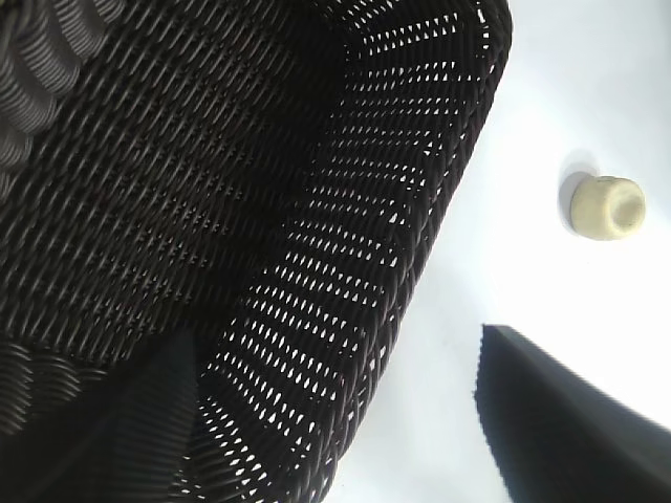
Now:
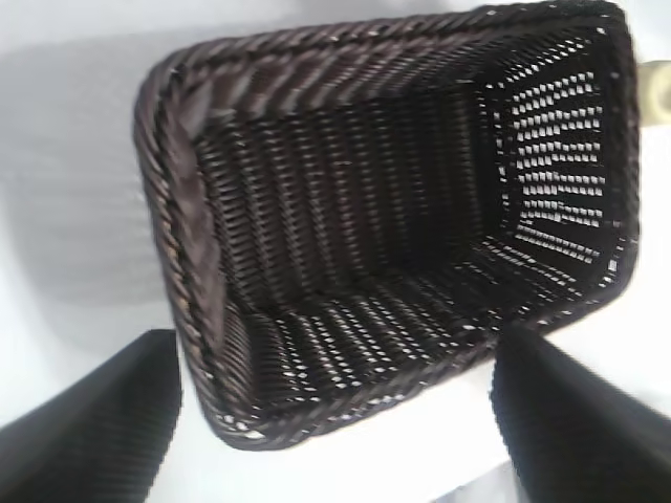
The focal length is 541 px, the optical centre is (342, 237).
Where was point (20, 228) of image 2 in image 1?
out of view
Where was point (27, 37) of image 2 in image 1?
out of view
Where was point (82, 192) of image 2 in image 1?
out of view
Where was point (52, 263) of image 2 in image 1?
out of view
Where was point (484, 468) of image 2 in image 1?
out of view
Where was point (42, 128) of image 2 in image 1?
out of view
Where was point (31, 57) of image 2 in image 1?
out of view
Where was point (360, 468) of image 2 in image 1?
out of view
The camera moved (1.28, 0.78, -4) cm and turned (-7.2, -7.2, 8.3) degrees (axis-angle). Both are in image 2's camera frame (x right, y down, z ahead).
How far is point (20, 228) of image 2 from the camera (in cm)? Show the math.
Match in image 1: out of view, so can't triangulate
Estimated depth ~ 30.0 cm
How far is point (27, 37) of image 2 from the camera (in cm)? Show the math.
Match in image 1: out of view, so can't triangulate
Estimated depth ~ 29.0 cm
